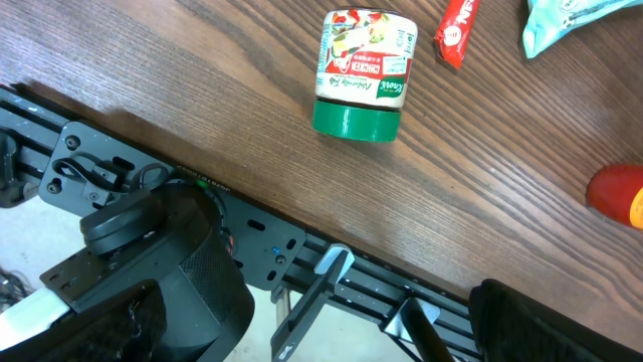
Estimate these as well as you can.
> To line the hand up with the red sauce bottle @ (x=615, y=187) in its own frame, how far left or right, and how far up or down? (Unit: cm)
right 29.1, down 7.3
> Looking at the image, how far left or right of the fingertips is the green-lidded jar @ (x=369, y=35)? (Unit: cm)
right 3.1
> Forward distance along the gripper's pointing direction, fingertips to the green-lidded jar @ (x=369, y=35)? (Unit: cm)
15.6
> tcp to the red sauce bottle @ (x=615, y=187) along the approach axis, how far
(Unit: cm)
21.4
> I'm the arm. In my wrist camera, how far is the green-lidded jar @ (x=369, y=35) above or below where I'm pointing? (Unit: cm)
up 6.5
